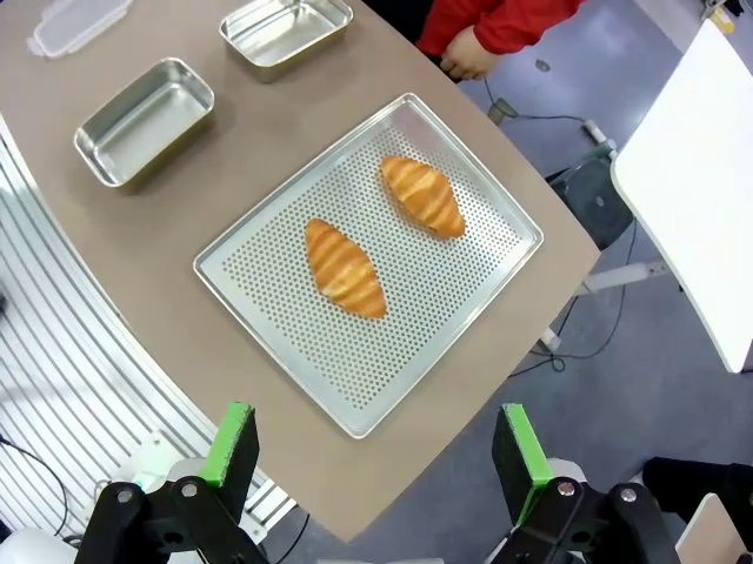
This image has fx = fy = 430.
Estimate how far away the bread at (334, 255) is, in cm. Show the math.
Real size ≈ 13.6 cm
Edges: (316, 219), (365, 316)
Apparent size = √((365 − 316)² + (316 − 219)²) = 109 px
Distance = focal length × real size / apparent size = 430 × 13.6 / 109 = 53.7 cm
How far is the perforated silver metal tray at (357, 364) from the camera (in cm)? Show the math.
Real size ≈ 30.6 cm
Edges: (297, 174), (452, 341)
Apparent size = √((452 − 297)² + (341 − 174)²) = 228 px
Distance = focal length × real size / apparent size = 430 × 30.6 / 228 = 57.7 cm
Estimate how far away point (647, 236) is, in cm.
179.8
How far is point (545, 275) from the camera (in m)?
0.617
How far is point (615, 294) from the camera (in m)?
1.703
